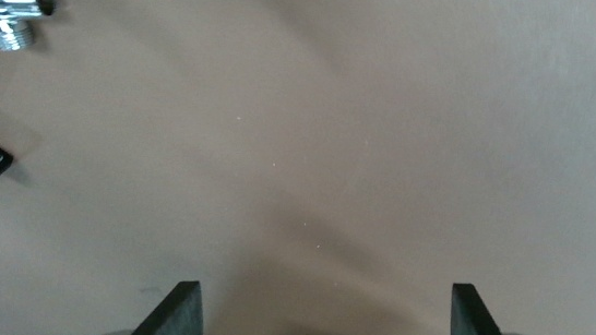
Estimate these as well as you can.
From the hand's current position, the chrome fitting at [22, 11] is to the left.
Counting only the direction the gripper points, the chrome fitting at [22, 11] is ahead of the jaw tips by 9 cm.
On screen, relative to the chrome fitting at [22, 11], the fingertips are lower.
